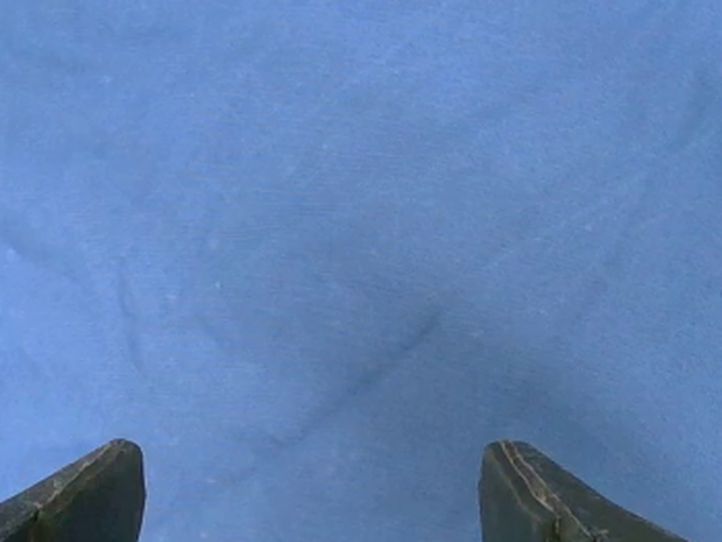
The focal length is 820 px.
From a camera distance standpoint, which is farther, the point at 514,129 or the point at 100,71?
the point at 100,71

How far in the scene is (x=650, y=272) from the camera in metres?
0.227

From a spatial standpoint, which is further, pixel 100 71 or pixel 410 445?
pixel 100 71

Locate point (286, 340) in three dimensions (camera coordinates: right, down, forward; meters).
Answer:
(-0.022, 0.021, 0.242)

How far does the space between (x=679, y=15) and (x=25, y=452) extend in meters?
0.233

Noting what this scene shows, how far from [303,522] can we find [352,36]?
0.145m

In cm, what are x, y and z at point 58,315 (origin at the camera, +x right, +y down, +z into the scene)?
(-9.5, 1.4, 25.5)

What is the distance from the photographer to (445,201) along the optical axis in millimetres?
239

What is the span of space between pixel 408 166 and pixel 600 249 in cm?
6.0

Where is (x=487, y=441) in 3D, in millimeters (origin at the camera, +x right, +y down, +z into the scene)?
(36, 49, 229)

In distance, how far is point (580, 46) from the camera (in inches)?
9.37

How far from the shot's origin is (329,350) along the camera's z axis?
23.9cm

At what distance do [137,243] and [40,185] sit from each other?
0.127ft

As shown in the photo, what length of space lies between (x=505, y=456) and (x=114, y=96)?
185 millimetres

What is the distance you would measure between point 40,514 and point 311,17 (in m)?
0.189

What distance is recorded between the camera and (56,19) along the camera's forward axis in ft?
0.877

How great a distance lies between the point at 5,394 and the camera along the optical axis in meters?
0.255

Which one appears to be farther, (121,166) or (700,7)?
(121,166)

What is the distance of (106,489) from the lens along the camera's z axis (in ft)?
0.398

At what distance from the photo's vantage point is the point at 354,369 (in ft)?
0.779

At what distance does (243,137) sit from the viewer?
25.2cm
